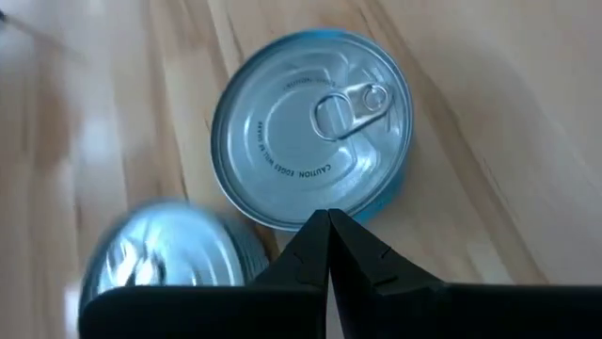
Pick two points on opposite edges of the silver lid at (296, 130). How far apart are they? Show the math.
Real span ≈ 8.2 cm
Endpoints: (212, 130), (411, 130)
Span in the image = 411 − 212 = 199 px
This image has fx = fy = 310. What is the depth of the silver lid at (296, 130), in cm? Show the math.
Depth = focal length × real span / span in the image = 310 × 8.2 / 199 = 12.8 cm
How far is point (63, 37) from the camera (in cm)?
22.1
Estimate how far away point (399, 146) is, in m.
0.11
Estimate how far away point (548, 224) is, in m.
0.11
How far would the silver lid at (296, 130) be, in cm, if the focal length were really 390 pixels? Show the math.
Depth = focal length × real span / span in the image = 390 × 8.2 / 199 = 16.1 cm
